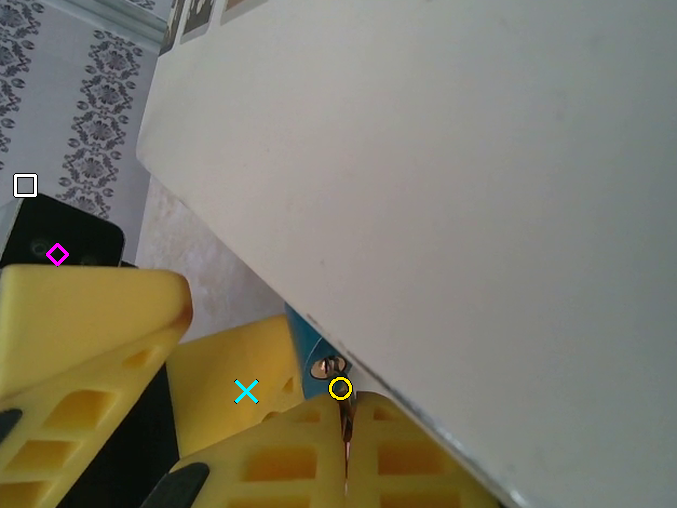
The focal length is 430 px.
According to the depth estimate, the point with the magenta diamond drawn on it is 16.2 centimetres from the camera.
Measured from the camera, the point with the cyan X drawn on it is 13.1 centimetres away.
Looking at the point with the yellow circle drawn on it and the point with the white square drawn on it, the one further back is the point with the white square drawn on it.
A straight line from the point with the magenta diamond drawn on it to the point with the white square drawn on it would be 52.3 centimetres long.
